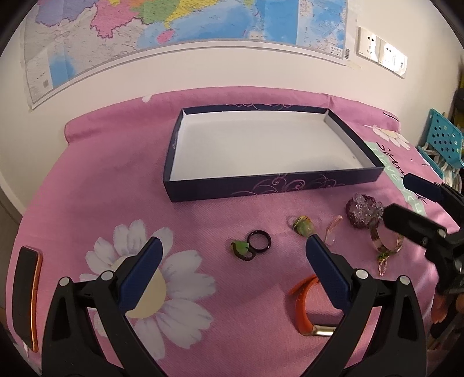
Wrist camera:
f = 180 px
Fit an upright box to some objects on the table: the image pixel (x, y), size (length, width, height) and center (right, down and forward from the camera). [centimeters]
1. green stone ring: [242, 249]; [2.3, 1.5, 1.6]; [1.0, 5.2, 14.2] cm

